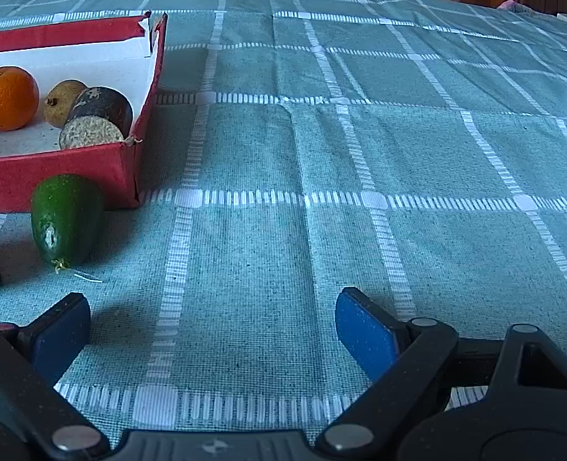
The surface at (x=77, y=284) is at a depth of 16.7 cm.
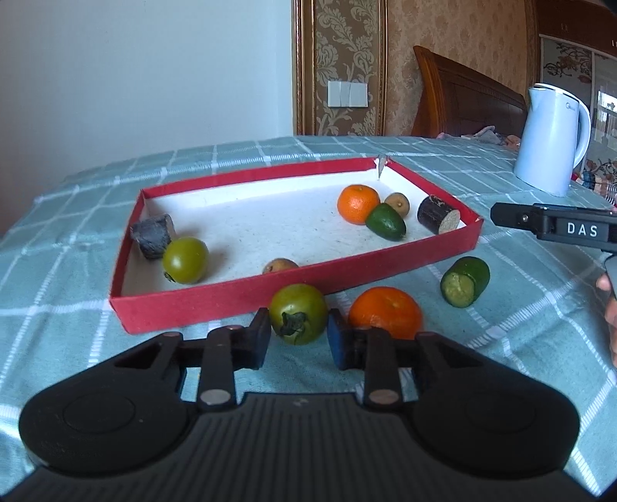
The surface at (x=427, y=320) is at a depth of 18.1 cm.
